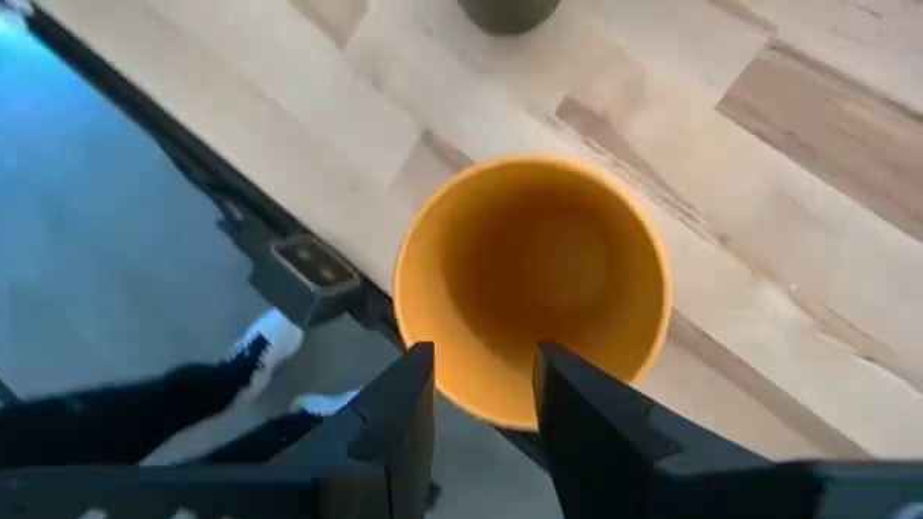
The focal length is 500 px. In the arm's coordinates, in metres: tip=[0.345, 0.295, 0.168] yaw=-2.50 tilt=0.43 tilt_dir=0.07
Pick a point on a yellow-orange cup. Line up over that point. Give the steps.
Yellow-orange cup: at (530, 265)
Where the gripper would land: (578, 274)
Error right in the picture ≈ -0.026 m
Error up in the picture ≈ 0.004 m
Picture right, in the arm's axes = (cos(yaw), sin(yaw)) = (cos(-2.50), sin(-2.50)) = (-0.801, -0.598)
Picture up, in the arm's axes = (-sin(yaw), cos(yaw)) = (0.598, -0.801)
Move = error right × picture right + error up × picture up = -0.026 × (-0.801, -0.598) + 0.004 × (0.598, -0.801) = (0.023, 0.012) m
Goal = tip + move = (0.345, 0.295) + (0.023, 0.012) = (0.368, 0.307) m
Length of the move = √(0.023² + 0.012²) = 0.026 m
Lined up before moving (within 0.02 m)? 0.026 ≥ 0.02, so no
